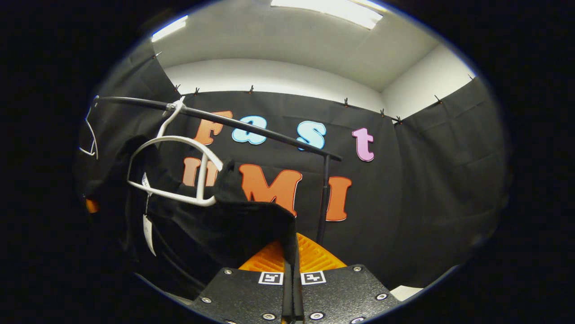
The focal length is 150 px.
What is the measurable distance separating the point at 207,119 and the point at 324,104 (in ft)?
3.247

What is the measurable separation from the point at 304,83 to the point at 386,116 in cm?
99.8

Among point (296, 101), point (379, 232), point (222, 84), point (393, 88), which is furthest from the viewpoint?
point (393, 88)

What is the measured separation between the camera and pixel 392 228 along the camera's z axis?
782mm

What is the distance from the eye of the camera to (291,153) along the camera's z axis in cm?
90.0

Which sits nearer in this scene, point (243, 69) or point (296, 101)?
point (296, 101)

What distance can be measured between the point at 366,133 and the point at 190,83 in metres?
2.029

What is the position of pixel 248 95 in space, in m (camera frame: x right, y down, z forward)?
(-0.321, -0.640, 1.004)

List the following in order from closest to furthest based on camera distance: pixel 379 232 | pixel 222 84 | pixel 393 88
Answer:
pixel 379 232 → pixel 222 84 → pixel 393 88

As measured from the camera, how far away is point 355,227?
777mm

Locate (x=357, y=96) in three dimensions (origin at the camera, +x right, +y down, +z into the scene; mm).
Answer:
(955, -1090, 1624)

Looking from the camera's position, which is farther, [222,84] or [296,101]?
[222,84]

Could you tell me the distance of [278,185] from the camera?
2.737 ft

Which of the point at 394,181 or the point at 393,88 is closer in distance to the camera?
the point at 394,181

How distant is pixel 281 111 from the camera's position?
97.3 cm

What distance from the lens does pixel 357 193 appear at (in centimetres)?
83.8

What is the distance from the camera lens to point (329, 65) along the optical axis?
5.390 ft

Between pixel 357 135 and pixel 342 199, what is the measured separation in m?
0.527

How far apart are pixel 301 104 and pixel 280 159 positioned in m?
0.519

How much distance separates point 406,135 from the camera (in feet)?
3.101

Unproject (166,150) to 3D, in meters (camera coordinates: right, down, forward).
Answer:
(-0.943, -0.135, 0.818)

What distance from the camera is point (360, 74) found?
64.93 inches

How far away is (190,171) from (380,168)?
1.360 metres
